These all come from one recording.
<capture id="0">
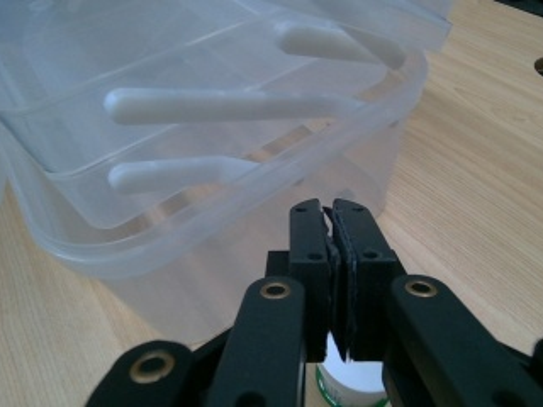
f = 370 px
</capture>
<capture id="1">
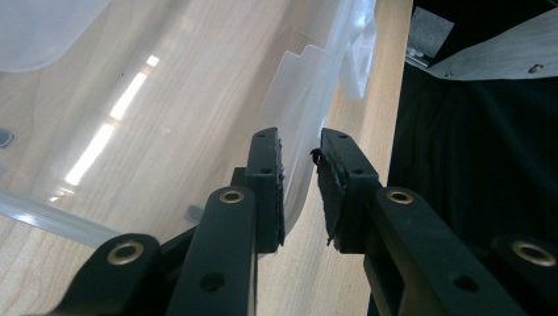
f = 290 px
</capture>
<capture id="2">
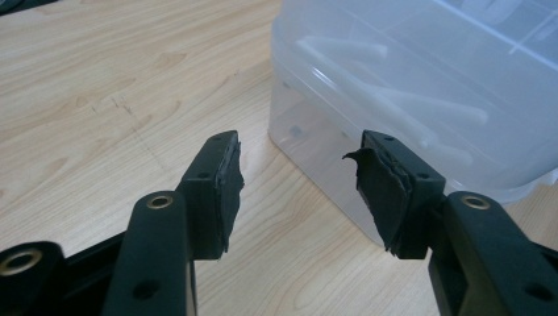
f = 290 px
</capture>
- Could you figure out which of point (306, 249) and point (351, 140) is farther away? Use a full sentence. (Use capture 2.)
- Of point (306, 249) and point (351, 140), the one sitting further away is point (306, 249).
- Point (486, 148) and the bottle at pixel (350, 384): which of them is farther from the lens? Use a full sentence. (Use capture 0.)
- Between point (486, 148) and the bottle at pixel (350, 384), the object deeper in the scene is point (486, 148).
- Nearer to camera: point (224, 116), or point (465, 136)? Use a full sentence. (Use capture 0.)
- In the depth comparison of point (224, 116) and point (465, 136), the closer one is point (224, 116).
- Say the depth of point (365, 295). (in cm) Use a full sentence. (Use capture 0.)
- From the lens, point (365, 295) is about 7.7cm away.
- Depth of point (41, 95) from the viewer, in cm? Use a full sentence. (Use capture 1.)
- From where the picture was taken, point (41, 95) is about 18.1cm away.
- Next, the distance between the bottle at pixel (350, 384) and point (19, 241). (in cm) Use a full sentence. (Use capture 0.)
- The actual distance between the bottle at pixel (350, 384) and point (19, 241) is close to 24.2cm.
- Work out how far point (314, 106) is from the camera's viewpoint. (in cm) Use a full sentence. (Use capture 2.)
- The z-distance from the camera to point (314, 106) is 20.8cm.
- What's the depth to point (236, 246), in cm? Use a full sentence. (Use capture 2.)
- Relative to the camera, point (236, 246) sits at a depth of 23.2cm.
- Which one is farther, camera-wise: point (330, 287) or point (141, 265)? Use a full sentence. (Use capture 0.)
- Between point (330, 287) and point (141, 265), the one lying at greater depth is point (141, 265).
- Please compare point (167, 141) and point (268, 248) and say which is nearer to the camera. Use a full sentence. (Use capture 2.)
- Between point (167, 141) and point (268, 248), the lens is nearest to point (268, 248).
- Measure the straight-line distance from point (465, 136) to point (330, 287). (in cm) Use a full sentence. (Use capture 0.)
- The vector from point (465, 136) to point (330, 287) has a length of 26.2cm.
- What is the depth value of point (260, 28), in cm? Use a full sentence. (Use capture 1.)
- Along the camera's viewing axis, point (260, 28) is 25.3cm out.
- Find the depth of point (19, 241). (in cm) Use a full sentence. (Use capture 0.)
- Looking through the camera, point (19, 241) is about 26.3cm away.
